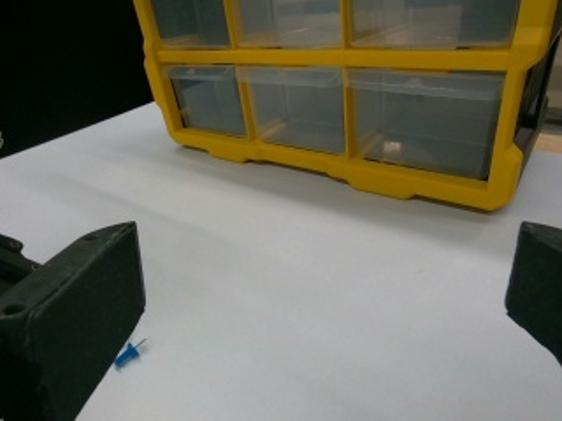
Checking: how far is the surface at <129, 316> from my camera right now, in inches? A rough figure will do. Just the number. 3
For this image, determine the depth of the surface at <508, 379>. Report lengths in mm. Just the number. 176
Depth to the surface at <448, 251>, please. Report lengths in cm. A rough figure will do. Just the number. 26
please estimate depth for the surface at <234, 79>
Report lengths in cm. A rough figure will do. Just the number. 39
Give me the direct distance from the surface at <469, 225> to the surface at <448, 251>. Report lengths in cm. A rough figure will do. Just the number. 4
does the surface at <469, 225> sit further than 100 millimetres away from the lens yes
